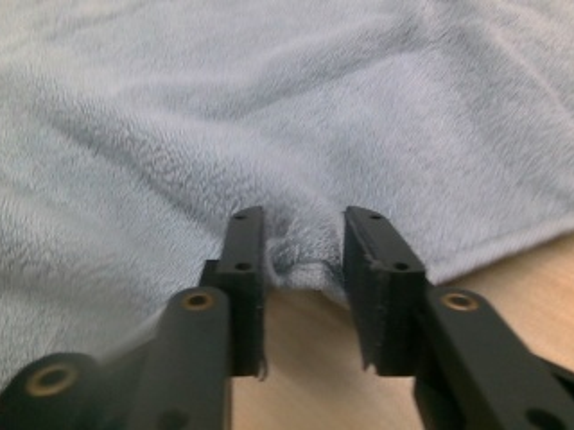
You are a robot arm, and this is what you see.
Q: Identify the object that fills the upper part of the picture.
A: It is a fuzzy, light blue-grey towel or cloth.
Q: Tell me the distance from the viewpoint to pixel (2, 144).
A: I'd say 17.5 cm.
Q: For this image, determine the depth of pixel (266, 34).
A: Depth: 22.1 cm.
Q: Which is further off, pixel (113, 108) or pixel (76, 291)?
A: Pixel (113, 108) is further away.
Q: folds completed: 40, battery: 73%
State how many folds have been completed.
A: 40 folds
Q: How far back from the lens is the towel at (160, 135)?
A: Around 16.7 cm.
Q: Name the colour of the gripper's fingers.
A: Black
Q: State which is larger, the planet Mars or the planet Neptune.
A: Neptune is larger than Mars.
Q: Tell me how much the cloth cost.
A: Can't tell from the photo
